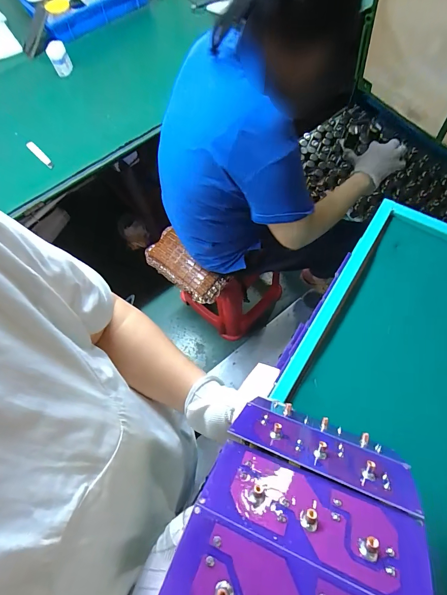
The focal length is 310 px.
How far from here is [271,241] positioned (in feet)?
2.83

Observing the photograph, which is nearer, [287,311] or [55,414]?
[55,414]

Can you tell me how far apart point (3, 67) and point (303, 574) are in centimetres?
170.2

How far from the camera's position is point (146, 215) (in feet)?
4.69

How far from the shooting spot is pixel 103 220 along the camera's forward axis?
1.54 meters

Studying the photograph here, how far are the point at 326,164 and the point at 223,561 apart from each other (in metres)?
1.39

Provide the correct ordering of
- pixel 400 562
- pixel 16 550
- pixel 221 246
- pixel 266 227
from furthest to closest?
pixel 221 246 → pixel 266 227 → pixel 400 562 → pixel 16 550

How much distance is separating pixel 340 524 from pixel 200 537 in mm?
89

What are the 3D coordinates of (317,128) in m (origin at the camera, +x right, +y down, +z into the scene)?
(0.420, -0.756, 1.395)

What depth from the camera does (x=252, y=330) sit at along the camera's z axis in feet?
4.80

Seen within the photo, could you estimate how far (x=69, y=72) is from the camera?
1.13 meters

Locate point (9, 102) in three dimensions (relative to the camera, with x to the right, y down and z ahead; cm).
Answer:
(-83.8, -76.5, 122.6)

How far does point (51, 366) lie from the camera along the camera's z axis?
20.7cm

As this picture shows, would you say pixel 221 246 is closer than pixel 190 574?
No

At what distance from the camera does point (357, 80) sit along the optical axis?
1.38 metres

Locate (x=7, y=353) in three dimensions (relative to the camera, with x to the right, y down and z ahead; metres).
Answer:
(-0.129, 0.033, 0.189)

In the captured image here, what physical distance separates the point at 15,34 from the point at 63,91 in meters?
0.54

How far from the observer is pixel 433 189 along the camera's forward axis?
124.4 centimetres

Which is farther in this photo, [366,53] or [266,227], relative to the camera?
[366,53]

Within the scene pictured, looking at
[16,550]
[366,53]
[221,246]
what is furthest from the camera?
[366,53]

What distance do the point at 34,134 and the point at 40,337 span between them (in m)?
1.38

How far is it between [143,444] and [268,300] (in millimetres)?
1257

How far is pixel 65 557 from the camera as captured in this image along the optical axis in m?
0.18
